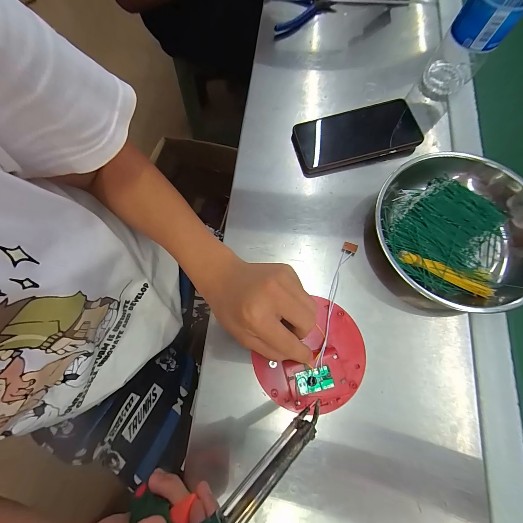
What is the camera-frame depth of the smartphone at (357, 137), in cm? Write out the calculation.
Edge pixels: (296, 154), (416, 120)
Actual size across the view ≈ 17.2 cm
Size in the image = √((416 - 296)² + (154 - 120)²) = 125 px
Focal length ≈ 250 px
Depth = focal length · actual size / size in the image = 250 · 17.2 / 125 = 34.4 cm
